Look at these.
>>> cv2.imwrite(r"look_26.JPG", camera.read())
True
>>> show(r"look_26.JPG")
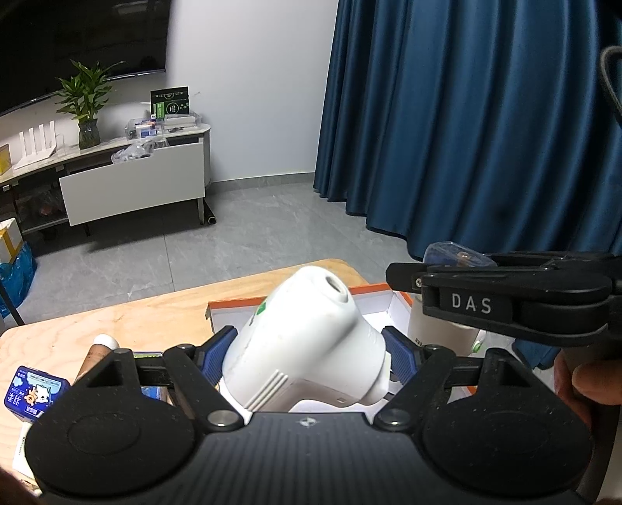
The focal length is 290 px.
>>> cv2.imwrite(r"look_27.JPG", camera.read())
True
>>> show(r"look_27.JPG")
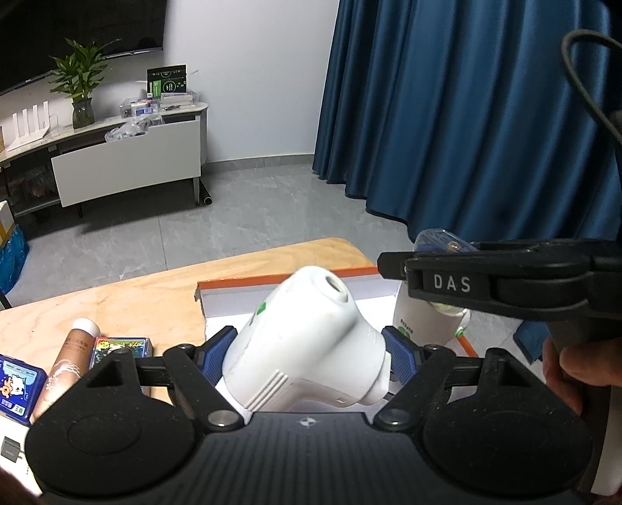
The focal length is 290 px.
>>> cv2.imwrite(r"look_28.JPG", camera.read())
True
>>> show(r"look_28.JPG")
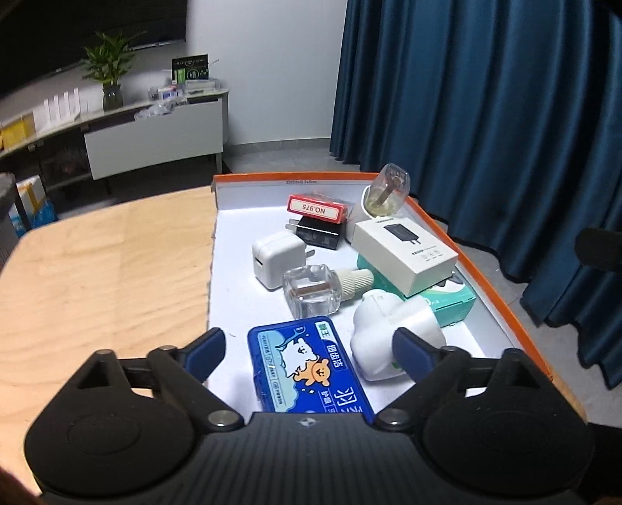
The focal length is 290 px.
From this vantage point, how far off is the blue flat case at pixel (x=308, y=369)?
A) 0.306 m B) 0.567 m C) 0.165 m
C

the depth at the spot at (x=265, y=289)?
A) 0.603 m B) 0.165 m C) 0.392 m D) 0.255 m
D

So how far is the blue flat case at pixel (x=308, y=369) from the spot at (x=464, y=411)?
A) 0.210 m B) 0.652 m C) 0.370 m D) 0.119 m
D

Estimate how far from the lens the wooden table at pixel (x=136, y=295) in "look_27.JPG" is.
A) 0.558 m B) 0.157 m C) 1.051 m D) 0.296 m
D

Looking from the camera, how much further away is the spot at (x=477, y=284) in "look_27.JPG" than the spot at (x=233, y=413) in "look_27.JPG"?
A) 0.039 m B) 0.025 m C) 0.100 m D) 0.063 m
A

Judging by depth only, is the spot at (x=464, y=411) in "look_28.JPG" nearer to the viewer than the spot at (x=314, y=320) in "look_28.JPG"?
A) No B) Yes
B

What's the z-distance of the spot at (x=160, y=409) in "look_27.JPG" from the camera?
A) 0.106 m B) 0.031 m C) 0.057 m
C

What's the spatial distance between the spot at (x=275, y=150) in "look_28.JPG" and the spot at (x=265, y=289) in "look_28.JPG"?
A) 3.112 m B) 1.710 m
B

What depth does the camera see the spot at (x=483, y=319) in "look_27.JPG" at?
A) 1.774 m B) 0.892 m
B

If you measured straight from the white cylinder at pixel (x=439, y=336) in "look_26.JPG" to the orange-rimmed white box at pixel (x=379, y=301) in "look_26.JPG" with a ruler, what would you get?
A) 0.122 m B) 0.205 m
B

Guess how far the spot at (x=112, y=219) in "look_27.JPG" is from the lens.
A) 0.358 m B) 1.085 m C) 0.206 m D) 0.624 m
B

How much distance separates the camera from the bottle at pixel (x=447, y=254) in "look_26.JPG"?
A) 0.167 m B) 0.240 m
A

